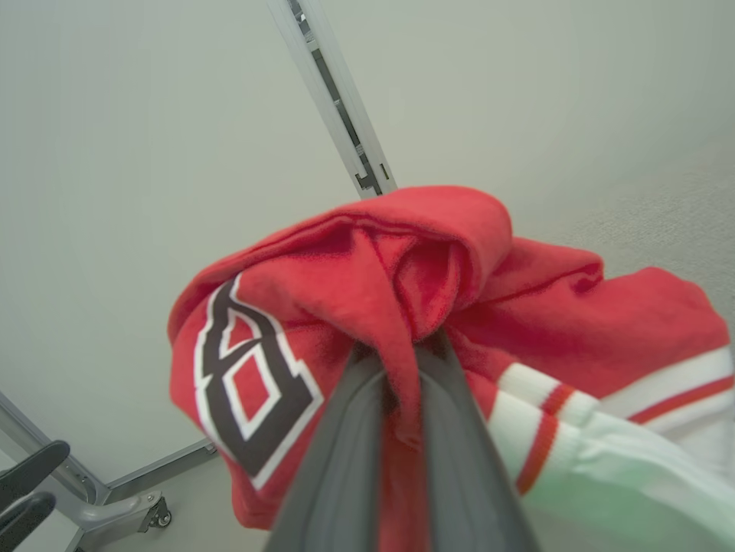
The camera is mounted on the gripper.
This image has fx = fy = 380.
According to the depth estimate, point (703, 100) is 77.4 cm from the camera.
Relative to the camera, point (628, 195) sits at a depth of 46.9 cm.
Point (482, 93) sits 74.1 cm from the camera.
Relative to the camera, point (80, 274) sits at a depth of 79.8 cm.
